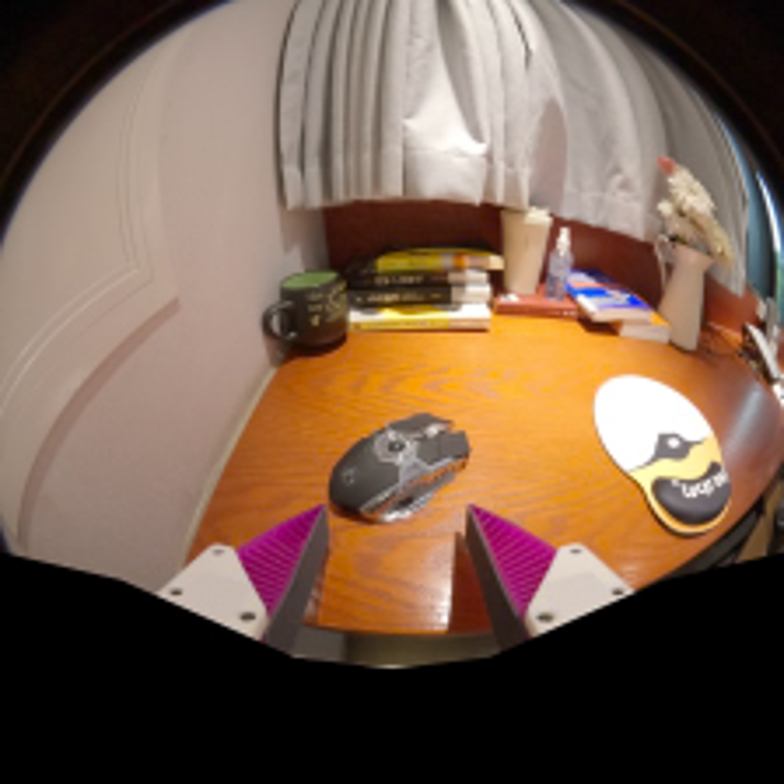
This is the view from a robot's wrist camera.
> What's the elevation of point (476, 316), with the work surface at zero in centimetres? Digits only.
2.5
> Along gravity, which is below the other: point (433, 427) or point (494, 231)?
point (433, 427)
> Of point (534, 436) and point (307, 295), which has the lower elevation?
point (534, 436)
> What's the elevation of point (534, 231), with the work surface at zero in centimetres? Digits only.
14.8
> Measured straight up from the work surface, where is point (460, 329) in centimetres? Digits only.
0.0
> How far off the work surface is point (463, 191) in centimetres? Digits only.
20.7
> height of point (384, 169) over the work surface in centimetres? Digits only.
23.8
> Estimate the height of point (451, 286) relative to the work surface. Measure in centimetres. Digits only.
5.7
